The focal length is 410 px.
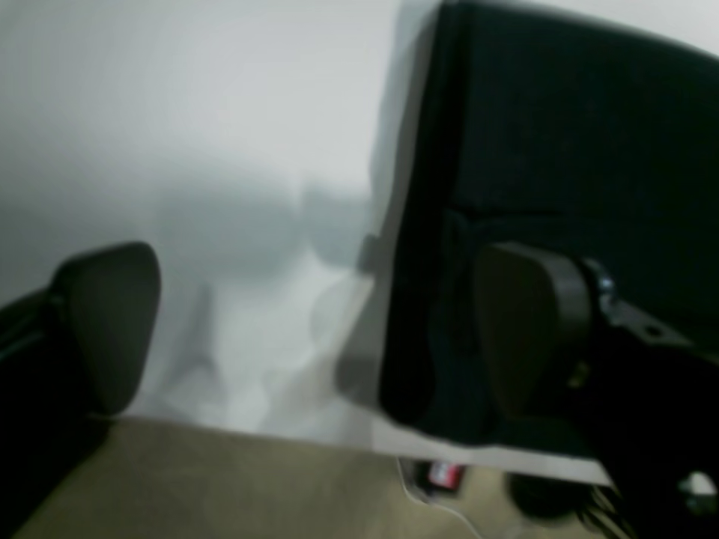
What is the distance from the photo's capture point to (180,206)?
0.169m

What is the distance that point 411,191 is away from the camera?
177 millimetres

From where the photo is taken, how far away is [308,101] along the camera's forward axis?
0.173 meters

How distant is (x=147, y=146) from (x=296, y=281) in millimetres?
86

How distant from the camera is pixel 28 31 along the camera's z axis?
159 mm

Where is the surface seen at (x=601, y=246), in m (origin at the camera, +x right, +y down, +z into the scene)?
(0.108, -0.010, 0.194)

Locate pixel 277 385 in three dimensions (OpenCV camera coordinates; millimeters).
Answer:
(-37, 52, 178)

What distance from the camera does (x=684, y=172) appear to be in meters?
0.194

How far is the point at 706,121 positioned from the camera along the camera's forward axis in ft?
0.631

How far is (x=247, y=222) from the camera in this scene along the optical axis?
172 millimetres

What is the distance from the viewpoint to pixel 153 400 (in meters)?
0.171

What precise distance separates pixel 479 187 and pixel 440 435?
0.110m

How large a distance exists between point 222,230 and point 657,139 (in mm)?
196
